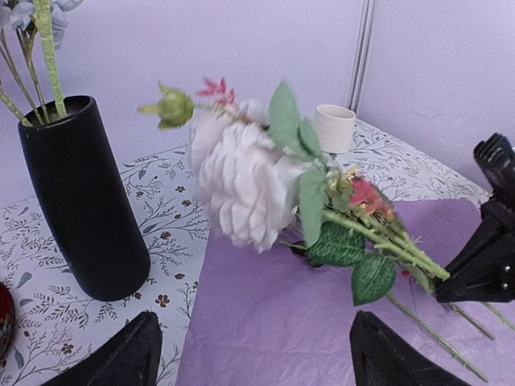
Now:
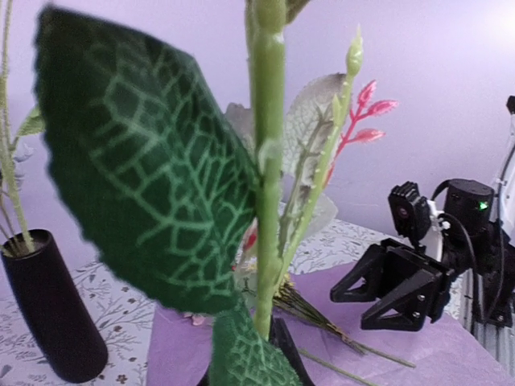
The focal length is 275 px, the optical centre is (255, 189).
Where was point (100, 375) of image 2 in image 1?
[137, 292]
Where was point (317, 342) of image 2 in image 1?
[402, 286]
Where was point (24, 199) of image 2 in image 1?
[70, 79]
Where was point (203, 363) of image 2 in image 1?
[269, 292]
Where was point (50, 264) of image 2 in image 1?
[86, 138]
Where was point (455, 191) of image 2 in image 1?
out of view
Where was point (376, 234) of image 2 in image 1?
[460, 177]
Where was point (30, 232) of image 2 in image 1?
[66, 101]
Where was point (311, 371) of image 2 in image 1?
[393, 320]
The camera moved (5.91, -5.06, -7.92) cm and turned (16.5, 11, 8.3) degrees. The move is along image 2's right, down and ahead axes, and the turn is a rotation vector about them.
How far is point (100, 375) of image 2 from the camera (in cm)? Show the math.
Same point in image 1: (137, 292)
Lens distortion: too large to triangulate
Depth by eye ≈ 28.8 cm
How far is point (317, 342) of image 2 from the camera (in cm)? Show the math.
Same point in image 1: (402, 286)
Lens distortion: too large to triangulate
Depth by eye ≈ 37.3 cm
